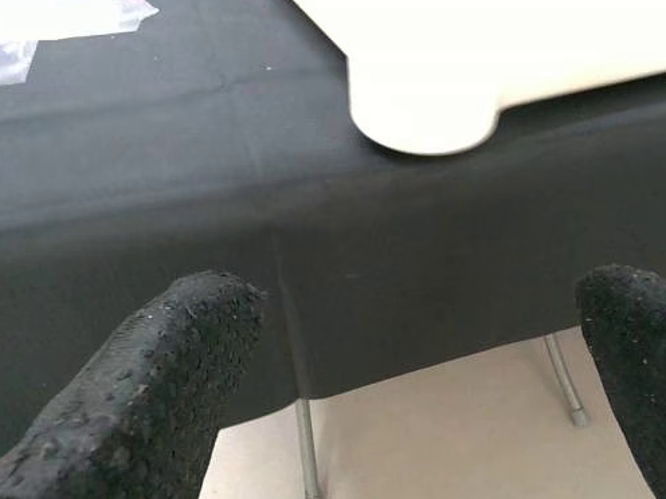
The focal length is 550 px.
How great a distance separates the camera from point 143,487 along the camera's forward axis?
63 mm

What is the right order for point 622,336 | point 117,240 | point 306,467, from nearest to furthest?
point 622,336 → point 117,240 → point 306,467

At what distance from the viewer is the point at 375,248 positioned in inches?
8.71

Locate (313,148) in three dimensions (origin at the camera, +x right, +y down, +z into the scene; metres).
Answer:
(-0.007, -0.040, 0.215)

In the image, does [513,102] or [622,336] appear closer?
[622,336]

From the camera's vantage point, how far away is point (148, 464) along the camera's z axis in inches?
2.52

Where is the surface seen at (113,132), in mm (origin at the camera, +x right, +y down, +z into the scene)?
(-89, -48, 226)

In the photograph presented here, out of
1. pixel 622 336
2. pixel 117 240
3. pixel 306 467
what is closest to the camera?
pixel 622 336

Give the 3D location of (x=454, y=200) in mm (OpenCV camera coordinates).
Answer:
(49, -20, 214)

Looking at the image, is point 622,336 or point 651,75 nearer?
point 622,336

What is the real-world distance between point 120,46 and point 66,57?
0.98 inches

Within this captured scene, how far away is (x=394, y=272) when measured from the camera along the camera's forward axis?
0.232m

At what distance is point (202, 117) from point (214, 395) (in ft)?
0.567

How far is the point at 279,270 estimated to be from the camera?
21.9cm

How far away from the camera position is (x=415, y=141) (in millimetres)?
207

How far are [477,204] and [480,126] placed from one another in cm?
3.2

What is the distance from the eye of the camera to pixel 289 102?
23.7 centimetres

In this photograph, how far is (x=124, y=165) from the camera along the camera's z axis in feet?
0.694

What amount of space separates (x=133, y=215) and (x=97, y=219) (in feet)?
0.041

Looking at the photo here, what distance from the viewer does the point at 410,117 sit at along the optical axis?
7.97 inches

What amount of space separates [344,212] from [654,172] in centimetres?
14.3

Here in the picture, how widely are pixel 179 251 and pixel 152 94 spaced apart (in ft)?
0.276

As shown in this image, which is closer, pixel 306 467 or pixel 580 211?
pixel 580 211
